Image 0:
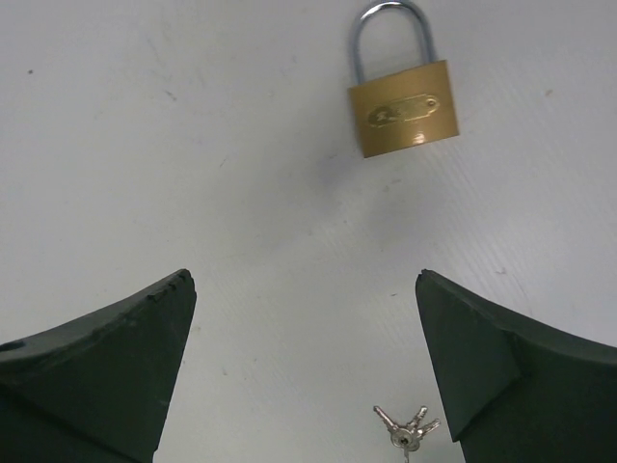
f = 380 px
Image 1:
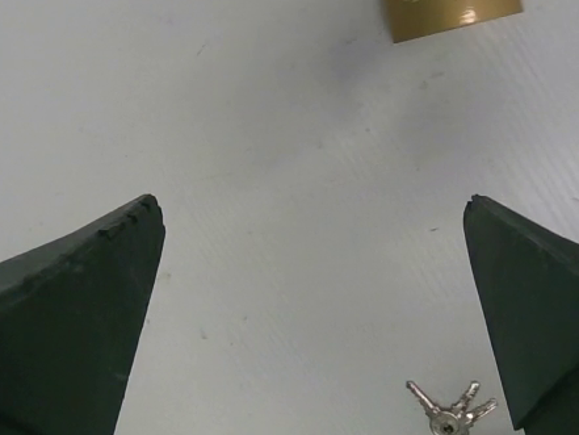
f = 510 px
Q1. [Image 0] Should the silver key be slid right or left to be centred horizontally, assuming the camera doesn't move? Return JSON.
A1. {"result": "left"}

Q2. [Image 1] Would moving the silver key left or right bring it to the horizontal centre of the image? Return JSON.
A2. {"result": "left"}

